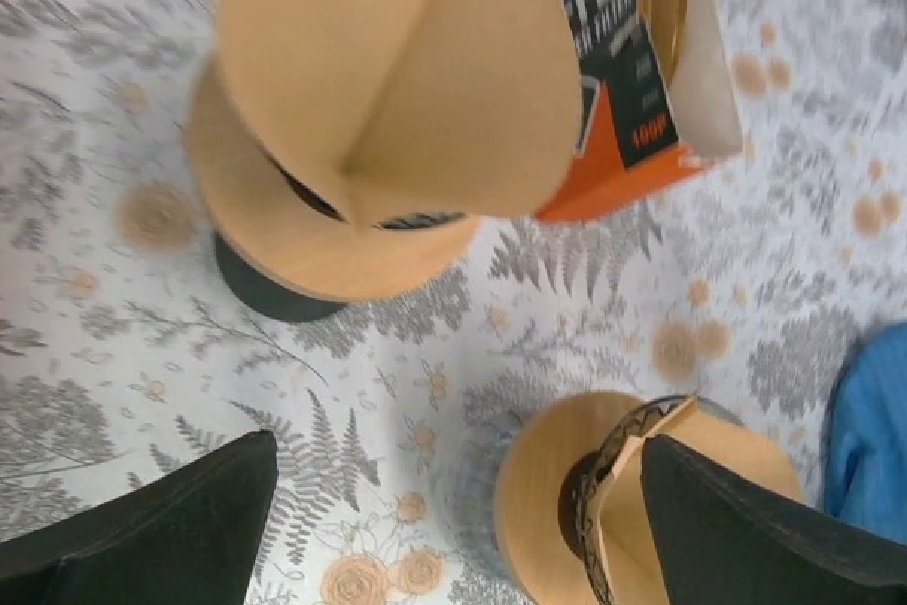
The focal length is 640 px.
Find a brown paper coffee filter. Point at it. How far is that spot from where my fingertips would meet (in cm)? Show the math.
Where the fingertips would meet: at (459, 445), depth ~ 14.9 cm
Brown paper coffee filter: at (407, 97), depth ~ 23.6 cm
Ahead = object depth - fingertip depth = 23.6 - 14.9 = 8.7 cm
Right of the fingertips ~ -2.1 cm
Down from the fingertips ~ -11.7 cm
Distance = sqrt(ahead**2 + right**2 + down**2) = sqrt(8.7**2 + (-2.1)**2 + (-11.7)**2) = 14.7 cm
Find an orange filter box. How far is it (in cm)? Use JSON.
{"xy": [662, 127], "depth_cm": 33.9}
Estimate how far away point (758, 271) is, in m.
0.54
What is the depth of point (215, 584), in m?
0.12
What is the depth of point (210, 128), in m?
0.23
